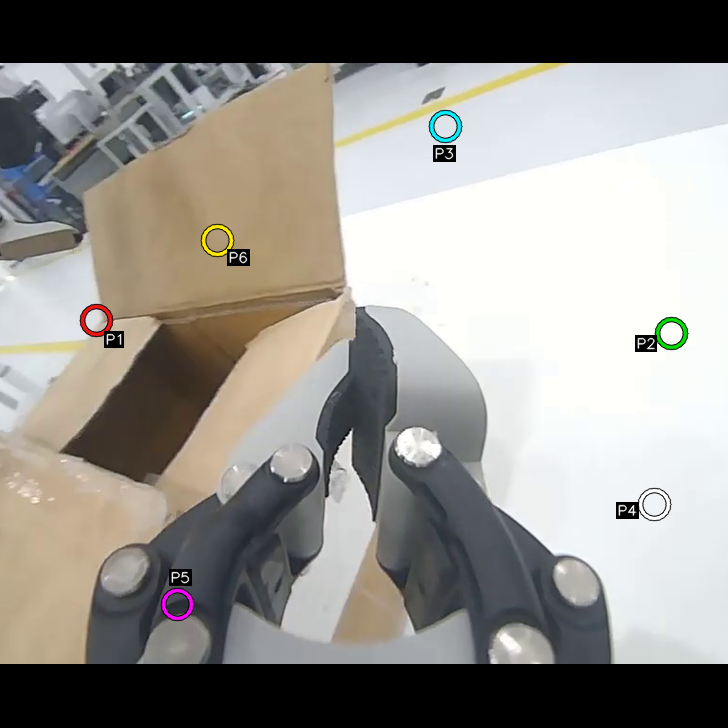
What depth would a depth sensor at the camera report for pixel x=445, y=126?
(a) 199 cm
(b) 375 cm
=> a
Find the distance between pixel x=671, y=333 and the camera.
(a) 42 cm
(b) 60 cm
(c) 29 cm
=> c
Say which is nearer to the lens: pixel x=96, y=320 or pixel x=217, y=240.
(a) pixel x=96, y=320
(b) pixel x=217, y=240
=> b
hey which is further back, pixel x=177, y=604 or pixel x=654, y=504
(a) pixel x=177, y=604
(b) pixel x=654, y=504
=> b
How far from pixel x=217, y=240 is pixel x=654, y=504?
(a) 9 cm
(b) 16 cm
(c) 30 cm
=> c
